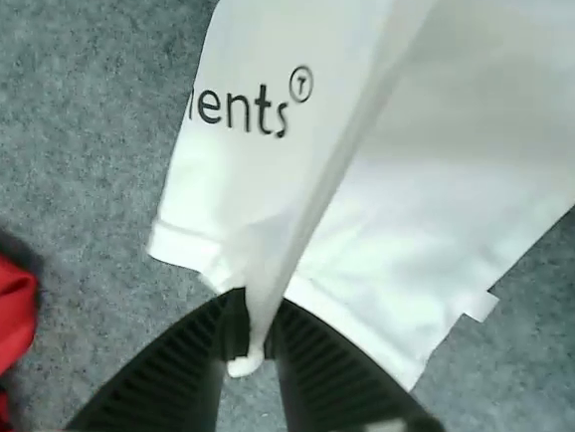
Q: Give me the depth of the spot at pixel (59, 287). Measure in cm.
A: In camera coordinates, the spot at pixel (59, 287) has a depth of 24.2 cm.
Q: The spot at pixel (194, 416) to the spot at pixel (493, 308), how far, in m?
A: The spot at pixel (493, 308) lies at a distance from the spot at pixel (194, 416) of about 0.170 m.
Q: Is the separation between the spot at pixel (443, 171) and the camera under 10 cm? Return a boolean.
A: false
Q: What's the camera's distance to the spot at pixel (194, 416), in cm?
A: In camera coordinates, the spot at pixel (194, 416) has a depth of 8.5 cm.
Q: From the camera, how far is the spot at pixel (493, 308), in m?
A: Measured from the camera, the spot at pixel (493, 308) is 0.211 m away.
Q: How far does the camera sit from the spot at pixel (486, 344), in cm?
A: Along the camera's viewing axis, the spot at pixel (486, 344) is 21.5 cm out.
